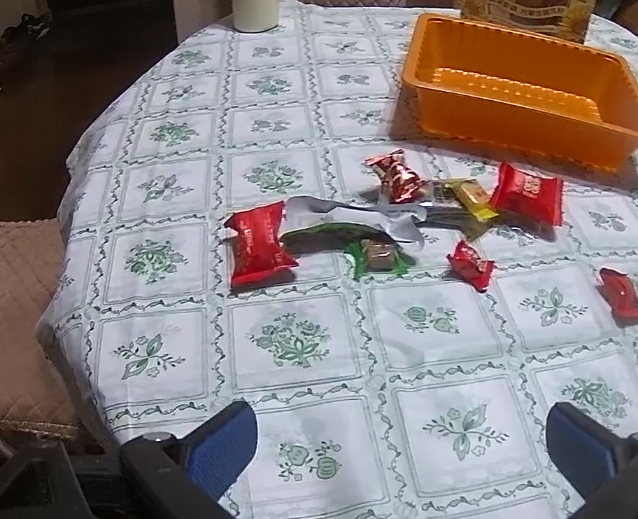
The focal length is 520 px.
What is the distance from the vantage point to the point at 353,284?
39.5 cm

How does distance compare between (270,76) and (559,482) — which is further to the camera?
(270,76)

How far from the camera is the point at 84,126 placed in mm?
1896

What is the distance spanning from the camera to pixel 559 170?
49.1 cm

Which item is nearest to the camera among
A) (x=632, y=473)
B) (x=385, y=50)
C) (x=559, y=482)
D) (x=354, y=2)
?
(x=632, y=473)

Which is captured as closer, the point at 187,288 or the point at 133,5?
the point at 187,288

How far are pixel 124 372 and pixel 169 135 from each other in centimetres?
27.9

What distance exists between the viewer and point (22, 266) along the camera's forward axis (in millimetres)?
858

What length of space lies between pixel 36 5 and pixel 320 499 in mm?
3427

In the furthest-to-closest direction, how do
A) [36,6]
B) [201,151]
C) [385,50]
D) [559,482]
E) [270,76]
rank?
1. [36,6]
2. [385,50]
3. [270,76]
4. [201,151]
5. [559,482]

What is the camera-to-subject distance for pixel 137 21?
2.544 metres

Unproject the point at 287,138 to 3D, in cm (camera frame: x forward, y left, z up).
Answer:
(51.8, 3.3, 12.1)

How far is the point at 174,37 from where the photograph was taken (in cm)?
236.2

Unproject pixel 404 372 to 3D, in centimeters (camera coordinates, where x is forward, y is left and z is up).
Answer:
(34.1, -5.6, -7.6)

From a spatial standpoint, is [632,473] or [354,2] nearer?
[632,473]

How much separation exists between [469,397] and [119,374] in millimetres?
242

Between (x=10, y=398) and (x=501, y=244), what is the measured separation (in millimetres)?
719

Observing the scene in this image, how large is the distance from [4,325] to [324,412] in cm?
70.6

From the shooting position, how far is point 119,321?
0.374 meters

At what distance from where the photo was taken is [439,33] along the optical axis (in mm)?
609

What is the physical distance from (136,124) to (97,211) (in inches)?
5.55

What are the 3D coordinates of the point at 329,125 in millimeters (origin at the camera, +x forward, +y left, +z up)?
(536, -8, 140)

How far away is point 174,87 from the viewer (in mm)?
600
